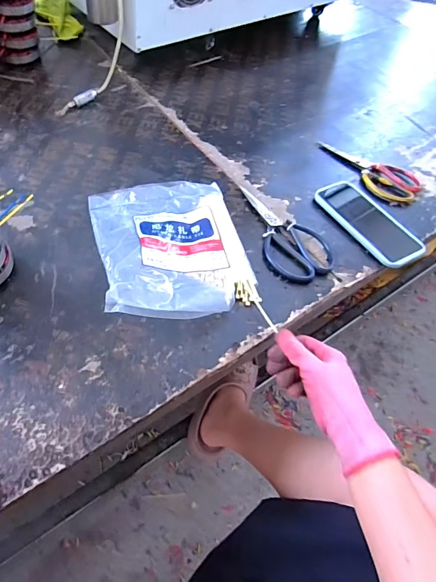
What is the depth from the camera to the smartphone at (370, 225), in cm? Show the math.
Edges: (325, 186), (412, 263)
True size across the view ≈ 18.1 cm
Size in the image = √((412 − 325)² + (263 − 186)²) = 116 px
Focal length ≈ 380 px
Distance from the camera = focal length × true size ÷ size in the image = 380 × 18.1 ÷ 116 = 59.3 cm
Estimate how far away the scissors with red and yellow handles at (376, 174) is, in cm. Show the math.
Edges: (323, 150), (421, 184)
True size across the view ≈ 18.8 cm
Size in the image = √((421 − 323)² + (184 − 150)²) = 104 px
Distance from the camera = focal length × true size ÷ size in the image = 380 × 18.8 ÷ 104 = 68.7 cm
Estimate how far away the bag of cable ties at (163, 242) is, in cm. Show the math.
Edges: (98, 251), (245, 253)
True size across the view ≈ 20.0 cm
Size in the image = √((245 − 98)² + (253 − 251)²) = 147 px
Distance from the camera = focal length × true size ÷ size in the image = 380 × 20.0 ÷ 147 = 51.7 cm
